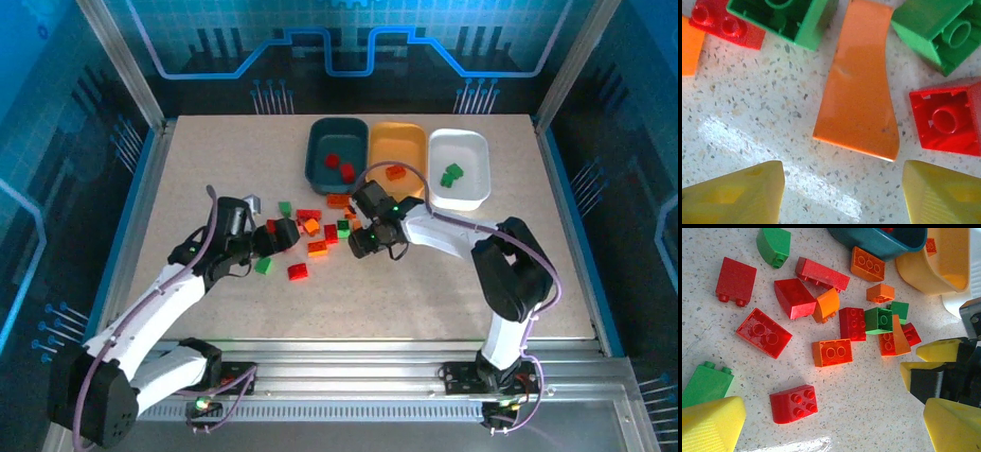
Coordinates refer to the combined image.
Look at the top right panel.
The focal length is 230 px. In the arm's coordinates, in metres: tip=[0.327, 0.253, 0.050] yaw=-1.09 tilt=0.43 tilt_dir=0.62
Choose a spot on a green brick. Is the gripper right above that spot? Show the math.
Green brick: at (942, 21)
Spot straight below the gripper: (846, 144)
Offset right in the picture ≈ 0.041 m
Offset up in the picture ≈ 0.062 m
Picture right, in the arm's axes = (cos(yaw), sin(yaw)) = (cos(-1.09), sin(-1.09)) = (0.462, -0.887)
Picture up, in the arm's axes = (-sin(yaw), cos(yaw)) = (0.887, 0.462)
Move = offset right × picture right + offset up × picture up = 0.041 × (0.462, -0.887) + 0.062 × (0.887, 0.462) = (0.074, -0.008) m
Target = tip + move = (0.327, 0.253) + (0.074, -0.008) = (0.401, 0.245) m
Distance to move = √(0.074² + (-0.008)²) = 0.074 m
Lined up (within 0.02 m)? 0.074 ≥ 0.02, so no
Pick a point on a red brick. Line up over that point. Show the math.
Red brick: at (960, 117)
Spot straight below the gripper: (846, 144)
Offset right in the picture ≈ 0.053 m
Offset up in the picture ≈ 0.020 m
Picture right, in the arm's axes = (cos(yaw), sin(yaw)) = (cos(-1.09), sin(-1.09)) = (0.462, -0.887)
Picture up, in the arm's axes = (-sin(yaw), cos(yaw)) = (0.887, 0.462)
Move = offset right × picture right + offset up × picture up = 0.053 × (0.462, -0.887) + 0.020 × (0.887, 0.462) = (0.042, -0.038) m
Target = tip + move = (0.327, 0.253) + (0.042, -0.038) = (0.369, 0.215) m
Distance to move = √(0.042² + (-0.038)²) = 0.057 m
Lined up before moving (within 0.02 m)? 0.057 ≥ 0.02, so no
